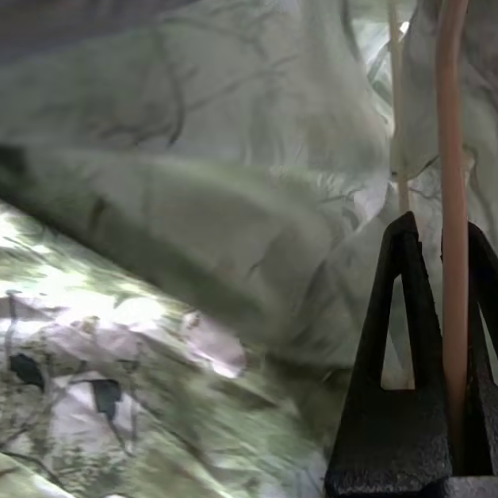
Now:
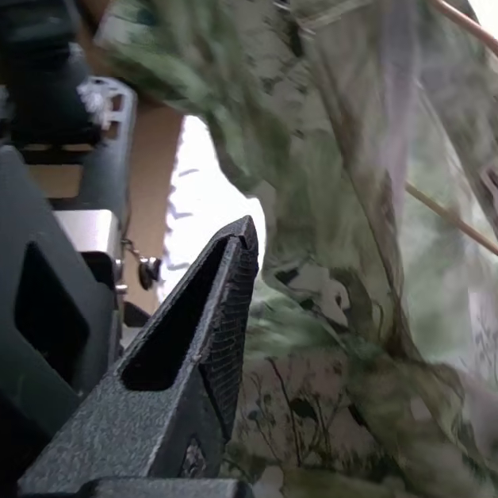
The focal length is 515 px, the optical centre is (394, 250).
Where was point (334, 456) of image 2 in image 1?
[48, 446]
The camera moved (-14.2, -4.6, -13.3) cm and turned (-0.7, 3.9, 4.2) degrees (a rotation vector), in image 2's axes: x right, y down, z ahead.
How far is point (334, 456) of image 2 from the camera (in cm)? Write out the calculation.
Same point in image 1: (48, 446)
Lens distortion: too large to triangulate
Depth ≈ 38.5 cm
